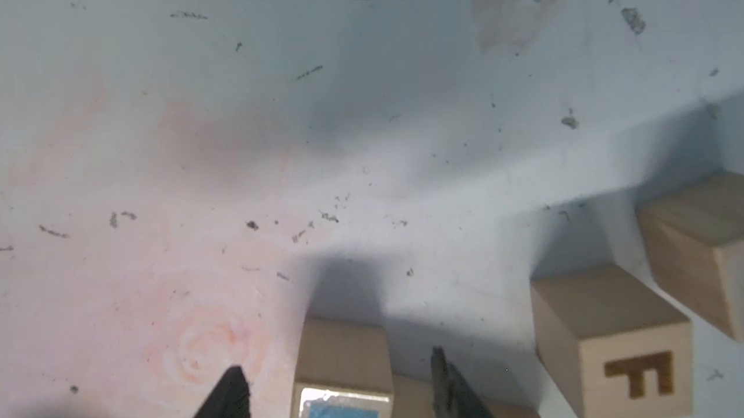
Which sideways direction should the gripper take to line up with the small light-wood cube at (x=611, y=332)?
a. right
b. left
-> a.
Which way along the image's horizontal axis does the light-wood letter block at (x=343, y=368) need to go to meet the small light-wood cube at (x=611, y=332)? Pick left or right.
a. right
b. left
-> a.
